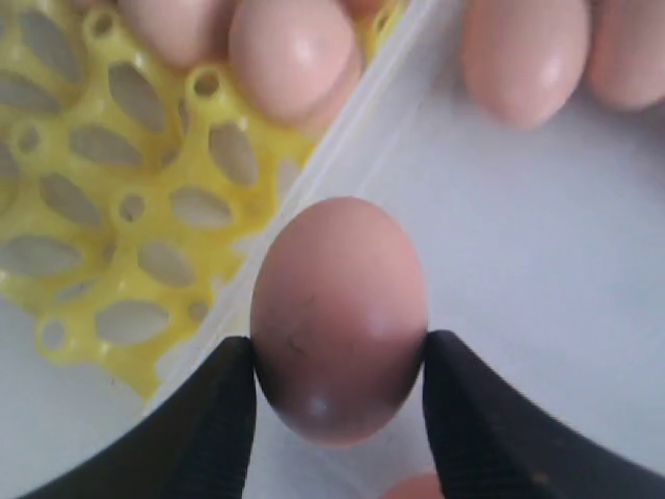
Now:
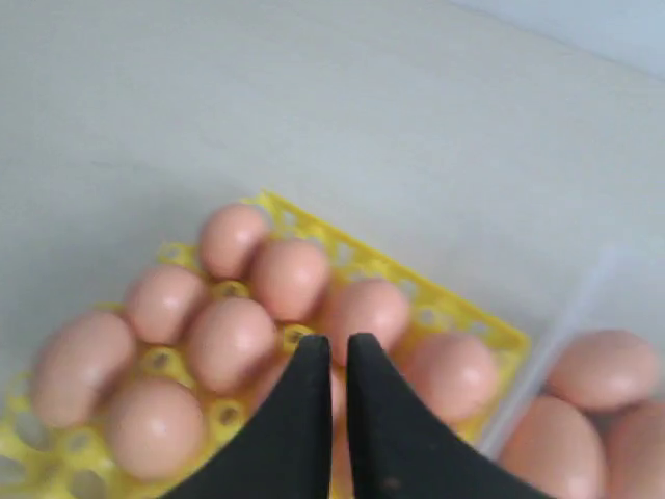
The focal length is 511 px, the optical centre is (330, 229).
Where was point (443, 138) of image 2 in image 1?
out of view
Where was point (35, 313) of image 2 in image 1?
out of view
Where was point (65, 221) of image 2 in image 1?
out of view
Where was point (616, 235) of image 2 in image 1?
out of view
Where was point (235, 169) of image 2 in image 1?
out of view
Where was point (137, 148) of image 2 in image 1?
out of view
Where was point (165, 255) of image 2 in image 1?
out of view
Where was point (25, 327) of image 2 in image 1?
out of view
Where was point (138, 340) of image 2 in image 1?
out of view
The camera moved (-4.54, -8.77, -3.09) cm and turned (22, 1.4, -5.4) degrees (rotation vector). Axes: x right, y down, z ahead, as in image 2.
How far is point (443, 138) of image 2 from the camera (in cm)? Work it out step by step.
Same point in image 1: out of view, so can't triangulate
Estimated depth ≈ 40.6 cm
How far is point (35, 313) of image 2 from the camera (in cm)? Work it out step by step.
Same point in image 1: out of view, so can't triangulate
Estimated depth ≈ 33.0 cm
